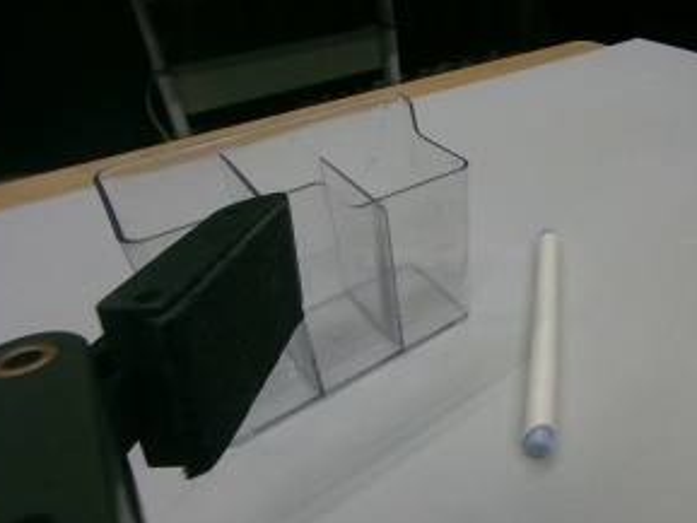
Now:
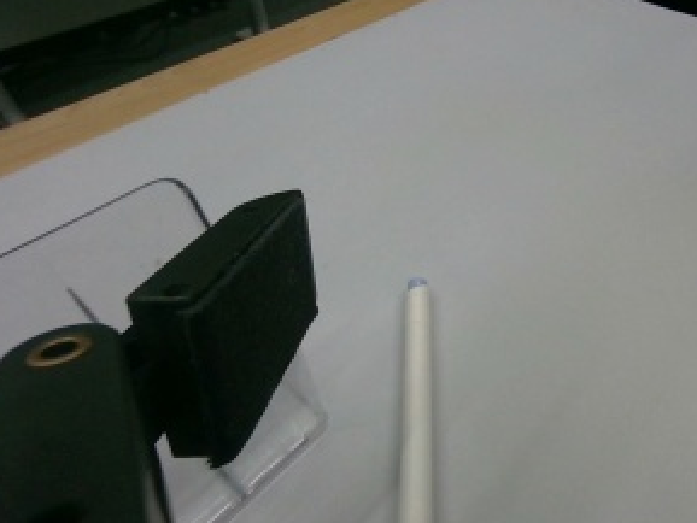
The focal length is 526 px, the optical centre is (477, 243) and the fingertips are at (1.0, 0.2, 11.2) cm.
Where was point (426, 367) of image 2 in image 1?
[554, 285]
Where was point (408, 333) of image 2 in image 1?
[540, 263]
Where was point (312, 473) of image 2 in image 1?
[456, 347]
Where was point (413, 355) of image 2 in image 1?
[544, 276]
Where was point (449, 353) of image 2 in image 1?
[572, 283]
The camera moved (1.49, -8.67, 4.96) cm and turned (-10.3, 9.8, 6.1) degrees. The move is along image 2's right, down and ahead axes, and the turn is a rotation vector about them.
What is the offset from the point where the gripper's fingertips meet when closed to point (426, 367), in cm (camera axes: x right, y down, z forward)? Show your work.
In image 1: (554, 285)
Lens distortion: small
Without the rotation = (554, 285) rotated by (10.3, -9.8, -6.1) degrees = (462, 187)
Shift in y = 187 − 367 = -180 px
Pixels from centre = 187 − 243 = -56 px
Depth = (focal length × move down − pixels from centre × move ahead) / shift = (526 × (-8.67) − (-56) × 4.96) / (-180) = (-4560.42 − (-277.76)) / (-180) = -4282.66 / (-180) = 23.8 cm
Right of the camera = (x − centre x) × depth / focal length = (426 − 477) × 23.8 / 526 = -2.3 cm
Down from the camera = (y − centre y) × depth / focal length = (367 − 243) × 23.8 / 526 = 5.6 cm
Offset = (right, down, depth) − fingertips = (-2.3, 5.6, 23.8) − (1.0, 0.2, 11.2) = (-3.3, 5.4, 12.6) cm
If I closed now, would that point be between the fingertips? no
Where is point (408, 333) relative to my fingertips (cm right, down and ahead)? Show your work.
In image 1: (540, 263)
Lens distortion: small
Without the rotation = (540, 263) rotated by (10.3, -9.8, -6.1) degrees = (447, 166)
Shift in y = 166 − 333 = -167 px
Pixels from centre = 166 − 243 = -77 px
Depth = (focal length × move down − pixels from centre × move ahead) / shift = (526 × (-8.67) − (-77) × 4.96) / (-167) = (-4560.42 − (-381.92)) / (-167) = -4178.5 / (-167) = 25.0 cm
Right of the camera = (x − centre x) × depth / focal length = (408 − 477) × 25.0 / 526 = -3.3 cm
Down from the camera = (y − centre y) × depth / focal length = (333 − 243) × 25.0 / 526 = 4.3 cm
Offset = (right, down, depth) − fingertips = (-3.3, 4.3, 25.0) − (1.0, 0.2, 11.2) = (-4.3, 4.1, 13.8) cm
If I closed now, would that point be between the fingertips? no
